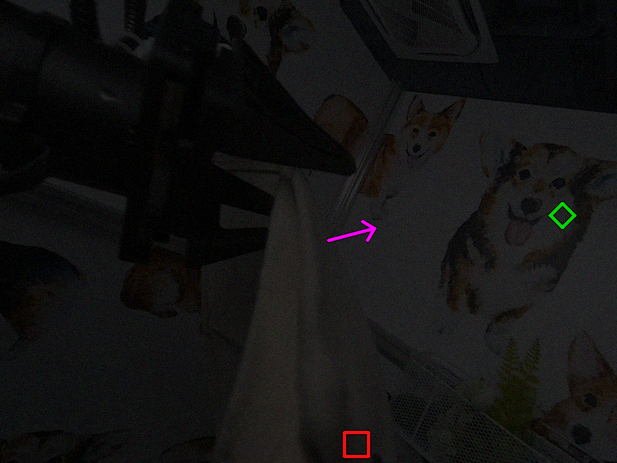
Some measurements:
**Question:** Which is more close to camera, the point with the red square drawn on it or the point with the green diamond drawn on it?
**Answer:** The point with the red square drawn on it.

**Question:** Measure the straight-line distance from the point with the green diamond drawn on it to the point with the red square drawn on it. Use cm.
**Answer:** 67.1cm.

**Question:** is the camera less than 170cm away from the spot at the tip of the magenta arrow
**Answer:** Yes.

